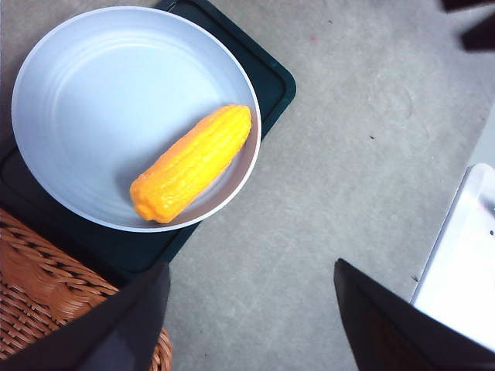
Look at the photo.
Could you estimate how far the corn is from the gripper's fingertips in each direction? Please give signed x, y, z in m, where the axes are x right, y down, z forward.

(-0.045, -0.052, 0.160)

